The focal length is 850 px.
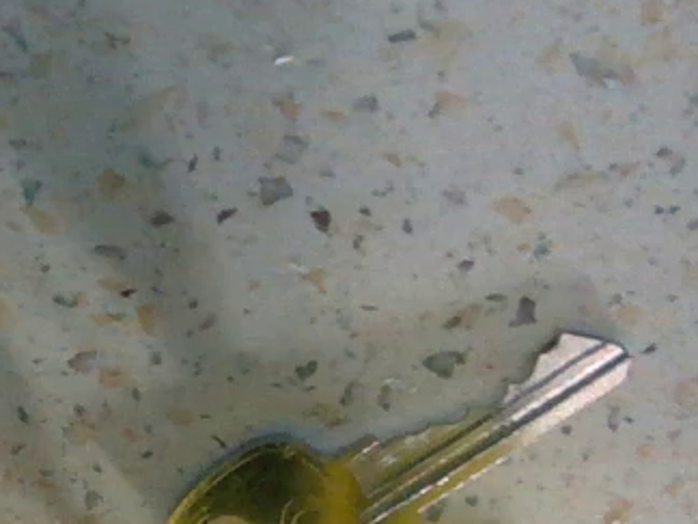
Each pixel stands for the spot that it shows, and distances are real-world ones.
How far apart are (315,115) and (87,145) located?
0.072 feet

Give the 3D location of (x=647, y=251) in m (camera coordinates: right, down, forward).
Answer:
(0.030, -0.001, 0.091)

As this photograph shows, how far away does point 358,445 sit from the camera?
0.093m

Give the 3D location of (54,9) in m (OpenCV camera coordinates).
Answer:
(-0.027, -0.023, 0.074)

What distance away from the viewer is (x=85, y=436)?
88mm

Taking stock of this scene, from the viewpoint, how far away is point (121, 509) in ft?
0.300

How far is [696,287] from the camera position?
94mm

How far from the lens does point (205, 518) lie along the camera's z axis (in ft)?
0.301

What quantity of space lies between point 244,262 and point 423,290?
19 mm

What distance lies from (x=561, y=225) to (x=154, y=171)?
0.041 metres

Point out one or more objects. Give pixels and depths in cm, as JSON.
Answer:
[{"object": "silvery key", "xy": [414, 462], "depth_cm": 9.5}]

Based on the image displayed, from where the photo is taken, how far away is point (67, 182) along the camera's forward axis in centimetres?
7.9

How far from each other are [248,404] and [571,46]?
4.8 centimetres

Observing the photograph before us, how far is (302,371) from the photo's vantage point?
8.9cm

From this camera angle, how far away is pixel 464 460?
0.316 ft
